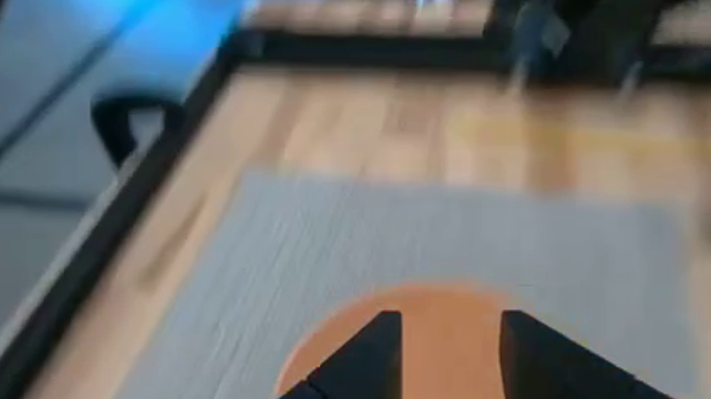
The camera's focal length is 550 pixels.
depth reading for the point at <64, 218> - 1753 mm
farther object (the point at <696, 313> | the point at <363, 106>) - The point at <363, 106>
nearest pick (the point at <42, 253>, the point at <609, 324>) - The point at <609, 324>
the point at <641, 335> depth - 334 mm
